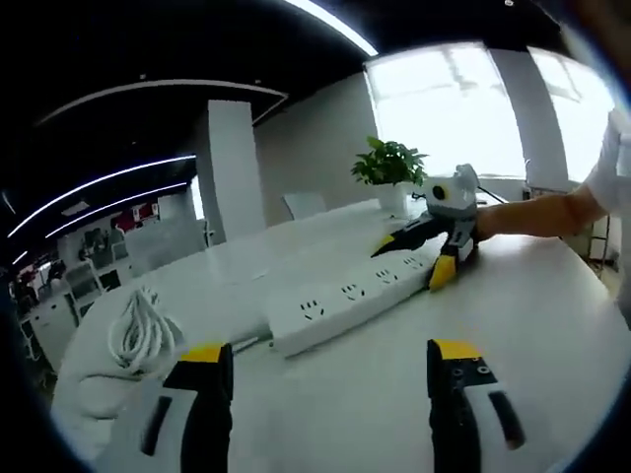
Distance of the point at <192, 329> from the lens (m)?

I'd say 0.209 m.

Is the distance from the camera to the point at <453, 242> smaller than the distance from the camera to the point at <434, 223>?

yep

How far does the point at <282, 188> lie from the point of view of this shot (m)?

Estimated at 3.366 m.

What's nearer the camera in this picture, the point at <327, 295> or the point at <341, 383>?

The point at <341, 383> is nearer.

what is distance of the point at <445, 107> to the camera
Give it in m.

Looks like 1.667 m.

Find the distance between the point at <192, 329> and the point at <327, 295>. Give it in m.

Best guess: 0.178 m.

